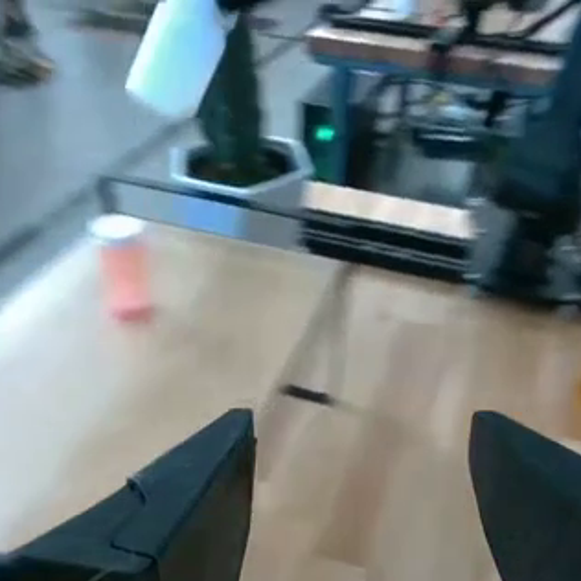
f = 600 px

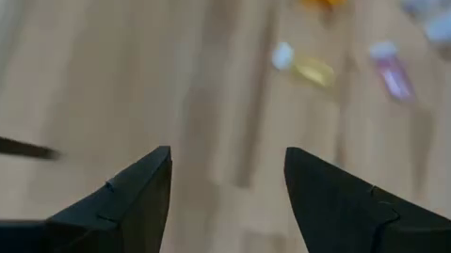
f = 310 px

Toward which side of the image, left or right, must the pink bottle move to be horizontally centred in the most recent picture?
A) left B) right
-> A) left
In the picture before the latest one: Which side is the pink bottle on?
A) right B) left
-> B) left
